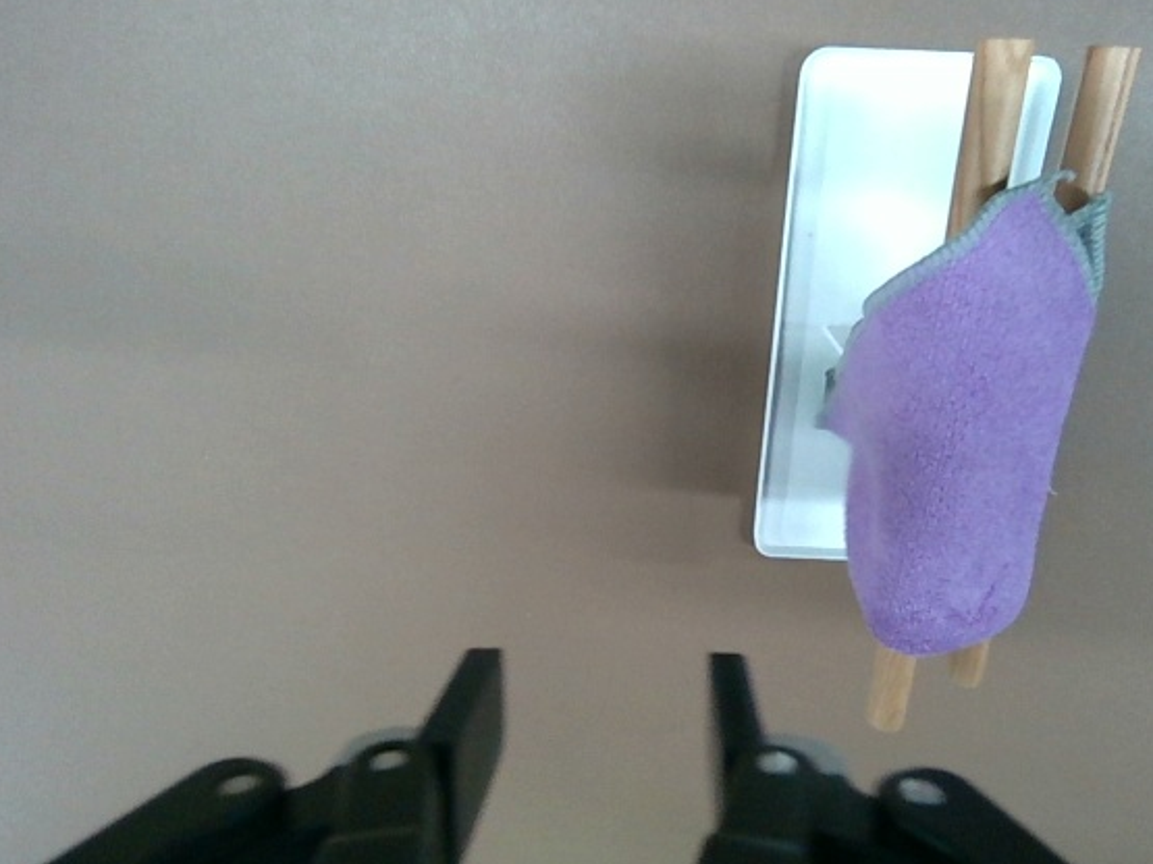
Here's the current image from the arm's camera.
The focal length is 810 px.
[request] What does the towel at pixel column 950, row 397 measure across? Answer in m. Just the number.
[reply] 0.076
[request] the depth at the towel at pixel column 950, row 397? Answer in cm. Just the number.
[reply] 24.8
